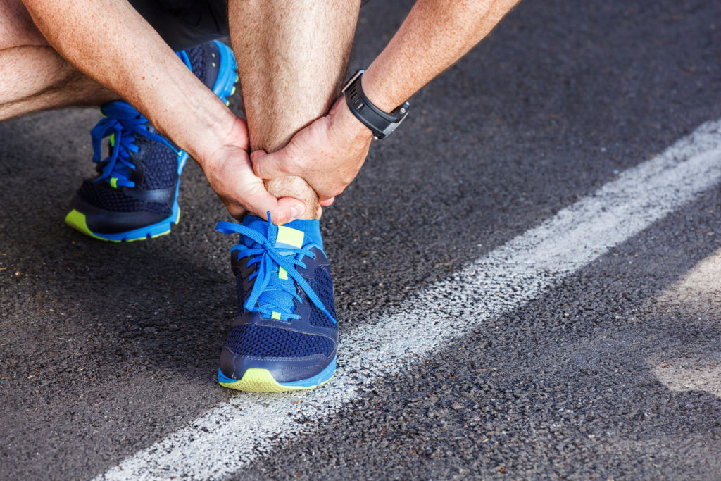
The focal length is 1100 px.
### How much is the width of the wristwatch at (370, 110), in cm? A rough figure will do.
It's about 4 cm across.

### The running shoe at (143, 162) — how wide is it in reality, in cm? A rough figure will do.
I'd estimate 11 cm.

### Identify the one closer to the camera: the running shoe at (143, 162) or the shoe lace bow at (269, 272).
It's the shoe lace bow.

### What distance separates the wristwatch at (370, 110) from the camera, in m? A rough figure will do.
That's 1.01 m.

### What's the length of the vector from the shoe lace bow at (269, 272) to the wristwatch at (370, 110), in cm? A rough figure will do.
Looks like 18 cm.

